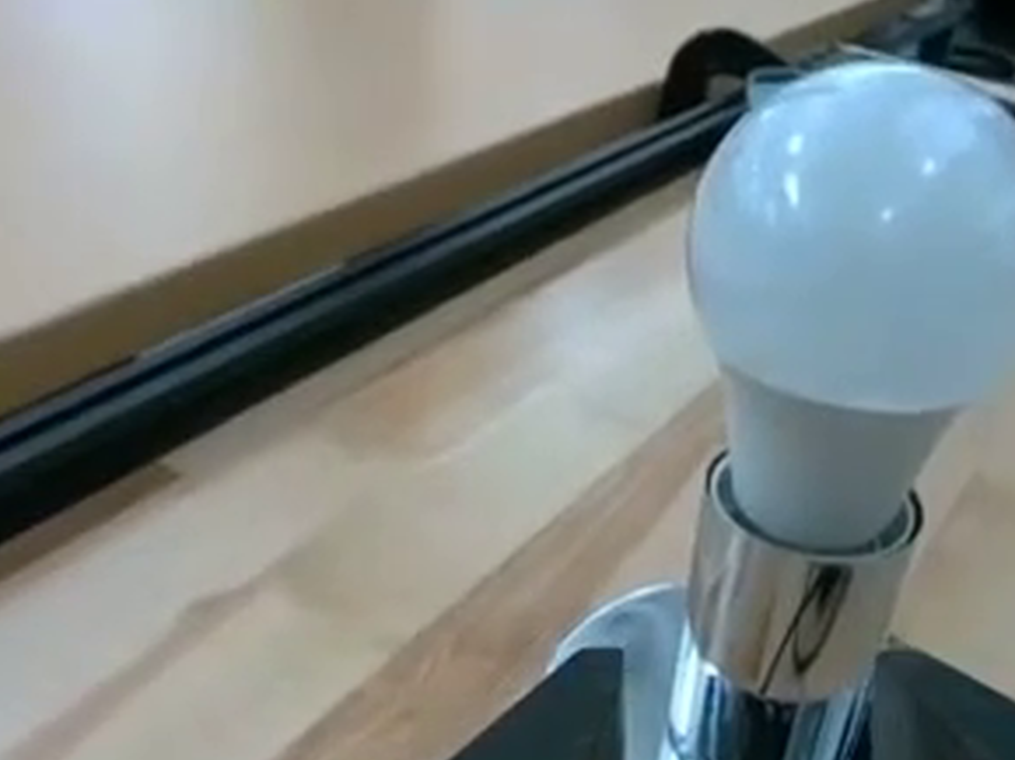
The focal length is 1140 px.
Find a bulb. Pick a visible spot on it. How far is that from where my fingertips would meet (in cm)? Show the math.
Where the fingertips would meet: at (755, 699), depth: about 11.0 cm
Bulb: at (869, 229), depth: about 14.2 cm
Ahead = object depth - fingertip depth = 14.2 - 11.0 = 3.2 cm
Right of the fingertips: about 1.7 cm
Down from the fingertips: about -5.3 cm
Distance = sqrt(ahead^2 + right^2 + down^2) = sqrt(3.2^2 + 1.7^2 + (-5.3)^2) = 6.4 cm
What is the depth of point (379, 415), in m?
0.354
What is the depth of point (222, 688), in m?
0.257
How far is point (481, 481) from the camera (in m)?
0.331
